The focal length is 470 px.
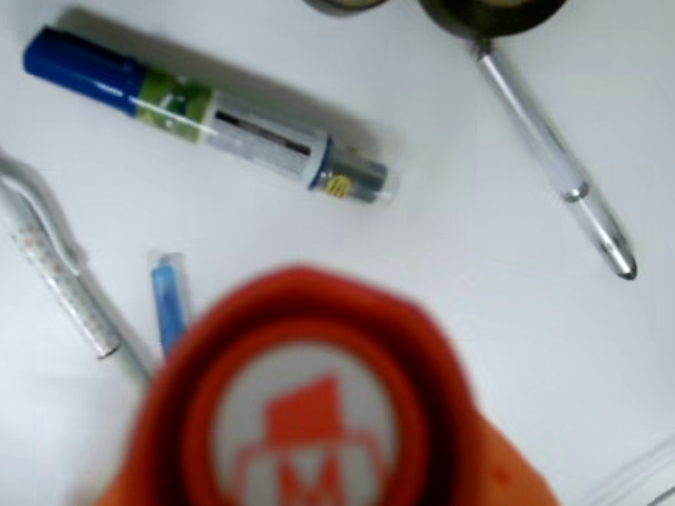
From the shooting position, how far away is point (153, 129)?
0.170 meters

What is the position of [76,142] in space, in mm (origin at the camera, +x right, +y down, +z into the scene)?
(-94, -40, 165)

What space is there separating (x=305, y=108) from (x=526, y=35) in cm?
9.3

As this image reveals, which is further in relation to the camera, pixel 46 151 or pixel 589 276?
pixel 589 276

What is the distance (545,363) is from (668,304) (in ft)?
0.239

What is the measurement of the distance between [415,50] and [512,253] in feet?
0.337

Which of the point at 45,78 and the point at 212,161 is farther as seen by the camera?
the point at 212,161

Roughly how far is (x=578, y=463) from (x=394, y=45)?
0.835 ft

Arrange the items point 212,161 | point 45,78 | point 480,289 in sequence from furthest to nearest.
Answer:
point 480,289
point 212,161
point 45,78

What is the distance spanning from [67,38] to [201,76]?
0.043m

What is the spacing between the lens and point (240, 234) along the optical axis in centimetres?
19.2

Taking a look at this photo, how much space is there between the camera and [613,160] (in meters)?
0.219

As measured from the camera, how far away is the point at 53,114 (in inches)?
6.30

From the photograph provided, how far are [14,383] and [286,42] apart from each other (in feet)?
0.570

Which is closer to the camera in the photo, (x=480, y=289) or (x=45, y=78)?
(x=45, y=78)

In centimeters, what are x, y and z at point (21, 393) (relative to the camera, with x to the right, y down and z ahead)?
(-13.0, 5.8, 19.1)

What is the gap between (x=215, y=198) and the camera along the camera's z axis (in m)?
0.184

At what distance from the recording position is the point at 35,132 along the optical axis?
161mm

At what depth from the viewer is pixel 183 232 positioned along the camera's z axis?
186 mm

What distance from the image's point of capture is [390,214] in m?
0.204

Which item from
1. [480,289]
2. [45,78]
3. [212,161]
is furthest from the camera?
[480,289]

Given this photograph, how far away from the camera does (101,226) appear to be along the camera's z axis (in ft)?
0.582

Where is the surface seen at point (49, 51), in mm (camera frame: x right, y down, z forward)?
(-90, -63, 142)
